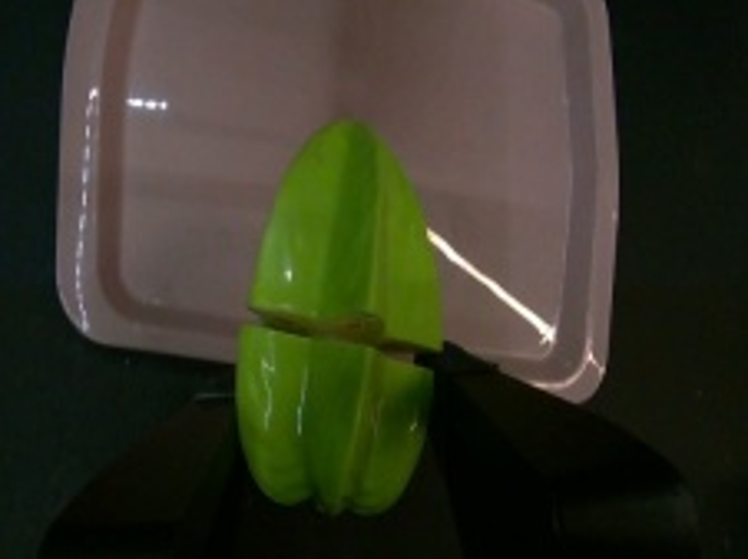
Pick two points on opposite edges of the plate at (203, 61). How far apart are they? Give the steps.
Real size ≈ 21.5 cm
Opposite edges: (64, 89), (617, 152)
Size in pixels = √((617 - 64)² + (152 - 89)²) = 557 px
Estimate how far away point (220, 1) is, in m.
0.185
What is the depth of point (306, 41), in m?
0.192
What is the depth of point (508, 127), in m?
0.211
